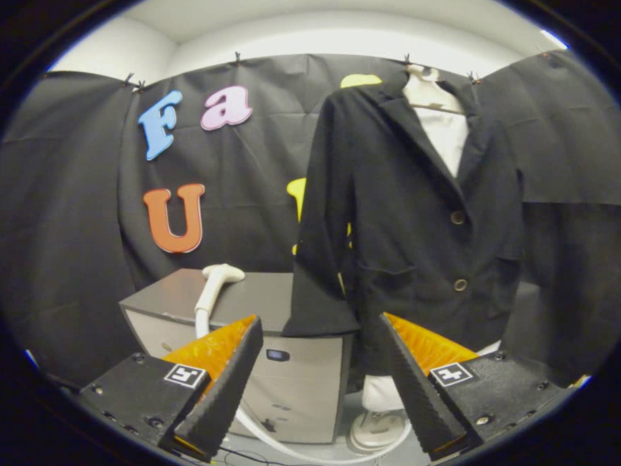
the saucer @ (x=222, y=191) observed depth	saucer not visible
